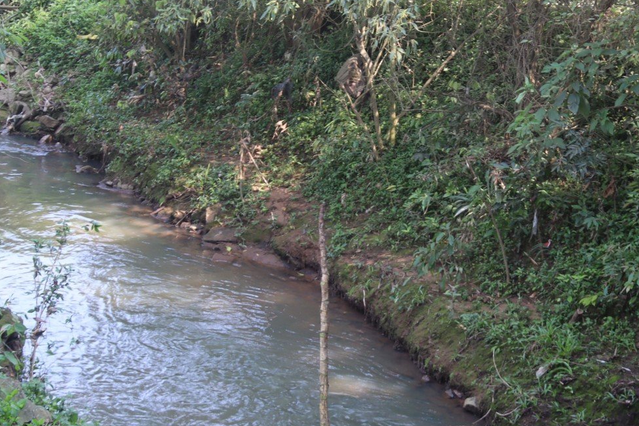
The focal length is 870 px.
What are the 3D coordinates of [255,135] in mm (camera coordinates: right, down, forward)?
(-860, -1045, 11757)

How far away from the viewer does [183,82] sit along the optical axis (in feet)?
45.0

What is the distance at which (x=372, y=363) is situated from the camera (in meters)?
7.49

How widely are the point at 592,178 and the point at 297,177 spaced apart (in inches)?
165

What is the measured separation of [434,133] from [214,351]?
3.45 meters

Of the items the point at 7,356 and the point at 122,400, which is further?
the point at 122,400

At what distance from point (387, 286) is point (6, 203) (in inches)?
210

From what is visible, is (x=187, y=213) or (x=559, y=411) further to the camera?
(x=187, y=213)

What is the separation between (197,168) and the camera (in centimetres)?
1159

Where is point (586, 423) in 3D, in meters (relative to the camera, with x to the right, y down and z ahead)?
(1.87, 1.47, 6.05)

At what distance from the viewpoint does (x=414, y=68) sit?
10.2m

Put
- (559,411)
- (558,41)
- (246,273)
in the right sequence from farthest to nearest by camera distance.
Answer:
(246,273)
(558,41)
(559,411)

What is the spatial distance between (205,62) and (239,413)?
8379 mm

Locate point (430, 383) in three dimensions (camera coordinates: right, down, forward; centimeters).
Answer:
(92, 141, 719)

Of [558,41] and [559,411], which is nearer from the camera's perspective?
[559,411]

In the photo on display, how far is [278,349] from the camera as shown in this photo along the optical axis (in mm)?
7624

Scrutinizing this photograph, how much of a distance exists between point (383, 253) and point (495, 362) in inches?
87.4

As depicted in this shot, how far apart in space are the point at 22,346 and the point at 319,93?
225 inches

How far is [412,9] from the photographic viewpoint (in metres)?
9.34

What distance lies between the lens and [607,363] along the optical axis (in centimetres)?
630

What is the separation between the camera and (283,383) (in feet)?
22.9

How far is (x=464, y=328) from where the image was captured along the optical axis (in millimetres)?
7183

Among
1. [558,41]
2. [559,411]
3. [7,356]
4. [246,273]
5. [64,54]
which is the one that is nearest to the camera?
[7,356]
